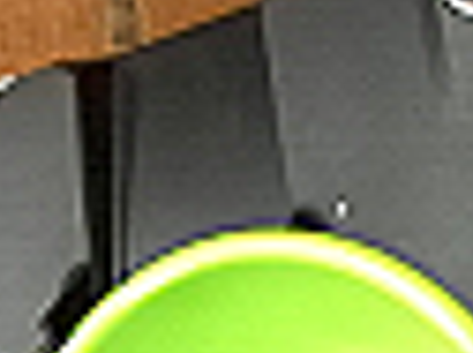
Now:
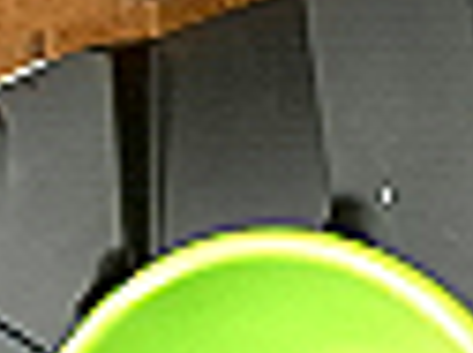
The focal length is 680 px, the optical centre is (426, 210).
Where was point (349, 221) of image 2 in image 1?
hidden
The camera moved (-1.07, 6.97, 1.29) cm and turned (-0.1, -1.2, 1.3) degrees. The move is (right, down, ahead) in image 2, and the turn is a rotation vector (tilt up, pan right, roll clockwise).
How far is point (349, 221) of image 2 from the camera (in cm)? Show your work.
In image 1: hidden, so can't triangulate
Depth by eye ≈ 49.3 cm
